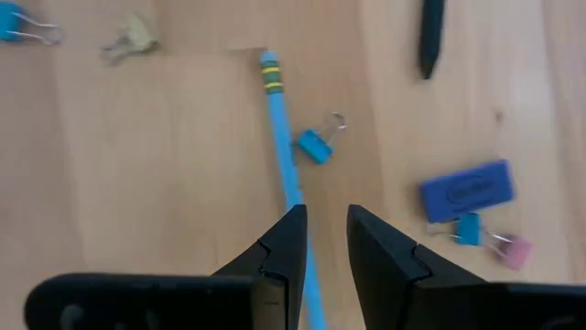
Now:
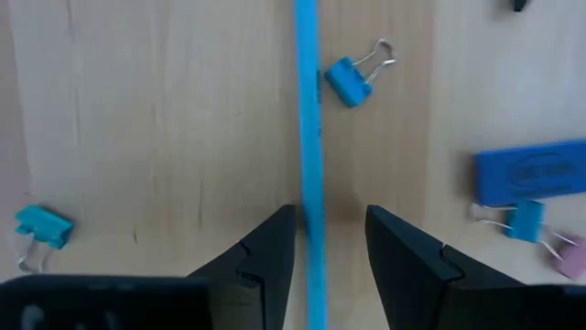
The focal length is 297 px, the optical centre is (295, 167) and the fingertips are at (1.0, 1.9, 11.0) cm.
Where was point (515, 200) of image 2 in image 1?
[456, 215]
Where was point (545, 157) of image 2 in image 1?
[471, 179]
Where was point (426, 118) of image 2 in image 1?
[377, 163]
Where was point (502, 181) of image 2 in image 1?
[443, 202]
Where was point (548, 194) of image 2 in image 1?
[480, 207]
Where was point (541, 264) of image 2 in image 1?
[491, 262]
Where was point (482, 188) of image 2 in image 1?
[430, 209]
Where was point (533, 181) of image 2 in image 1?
[466, 198]
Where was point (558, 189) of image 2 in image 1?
[486, 201]
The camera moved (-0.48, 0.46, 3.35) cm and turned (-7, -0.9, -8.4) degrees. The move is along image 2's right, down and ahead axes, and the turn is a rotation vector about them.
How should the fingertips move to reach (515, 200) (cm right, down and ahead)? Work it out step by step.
In image 1: (456, 215)
Lens distortion: small
Without the rotation = (456, 215) rotated by (7, 0.9, 8.4) degrees = (453, 202)
Disparity in x = 453 - 515 = -62 px
Pixels from centre = 453 - 295 = 158 px
Depth = (focal length * move right - pixels from centre * move ahead) / disparity = (297 * (-0.48) - 158 * 3.35) / (-62) = (-142.56 - 529.3) / (-62) = -671.86 / (-62) = 10.8 cm
Right of the camera = (x - centre x) * depth / focal length = (515 - 295) * 10.8 / 297 = 8.0 cm
Down from the camera = (y - centre y) * depth / focal length = (200 - 167) * 10.8 / 297 = 1.2 cm
From the fingertips = (right, down, depth) - fingertips = (8.0, 1.2, 10.8) - (1.0, 1.9, 11.0) = (7.0, -0.7, -0.2) cm
Is that point where the fingertips would close? no
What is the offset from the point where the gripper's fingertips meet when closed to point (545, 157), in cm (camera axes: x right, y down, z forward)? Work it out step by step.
In image 1: (471, 179)
Lens distortion: small
Without the rotation = (471, 179) rotated by (7, 0.9, 8.4) degrees = (476, 169)
Disparity in x = 476 - 545 = -69 px
Pixels from centre = 476 - 295 = 181 px
Depth = (focal length * move right - pixels from centre * move ahead) / disparity = (297 * (-0.48) - 181 * 3.35) / (-69) = (-142.56 - 606.35) / (-69) = -748.91 / (-69) = 10.9 cm
Right of the camera = (x - centre x) * depth / focal length = (545 - 295) * 10.9 / 297 = 9.2 cm
Down from the camera = (y - centre y) * depth / focal length = (157 - 167) * 10.9 / 297 = -0.4 cm
From the fingertips = (right, down, depth) - fingertips = (9.2, -0.4, 10.9) - (1.0, 1.9, 11.0) = (8.2, -2.3, -0.1) cm
Is that point where the fingertips would close? no
